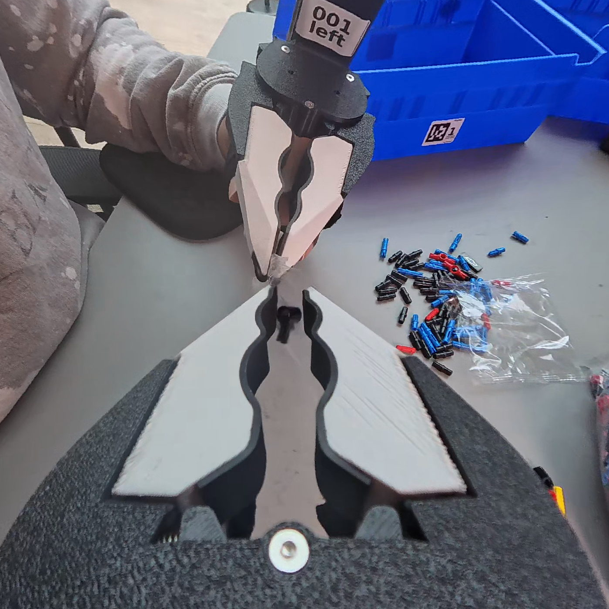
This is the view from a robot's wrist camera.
1. Estimate the distance from the camera to the surface at <472, 65>. Answer in a sentence.
I'd say 34.3 centimeters.
2. Tell me the distance between the camera and the surface at <290, 134>. Tell me briefly.
Approximately 20.6 centimeters.
3. Of the surface at <409, 18> and the surface at <108, 471>, which has the smaller depth? Answer in a sentence.
It looks like the surface at <108, 471> is nearer.
